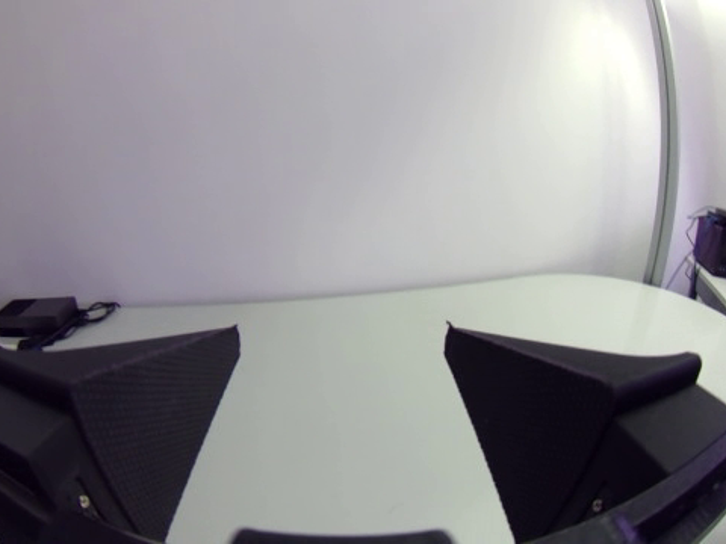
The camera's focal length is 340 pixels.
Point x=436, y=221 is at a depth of 81 centimetres.
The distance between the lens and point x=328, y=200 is 73 centimetres.
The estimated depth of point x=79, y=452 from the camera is 3 centimetres.
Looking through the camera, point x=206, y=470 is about 33 centimetres away.
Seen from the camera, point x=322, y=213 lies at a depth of 74 centimetres.
